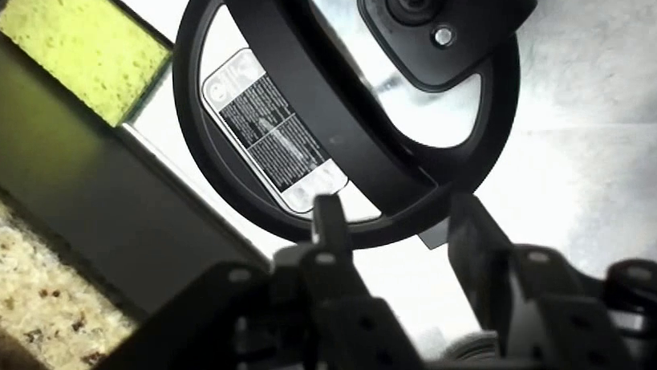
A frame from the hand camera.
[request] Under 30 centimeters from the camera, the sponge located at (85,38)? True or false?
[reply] false
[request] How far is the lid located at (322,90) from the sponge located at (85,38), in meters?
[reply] 0.203
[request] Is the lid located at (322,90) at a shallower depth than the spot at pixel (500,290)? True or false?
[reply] false
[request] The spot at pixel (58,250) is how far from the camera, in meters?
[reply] 0.297
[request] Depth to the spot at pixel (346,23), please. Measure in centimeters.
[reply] 34.7
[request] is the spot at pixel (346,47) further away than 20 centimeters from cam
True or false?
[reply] true
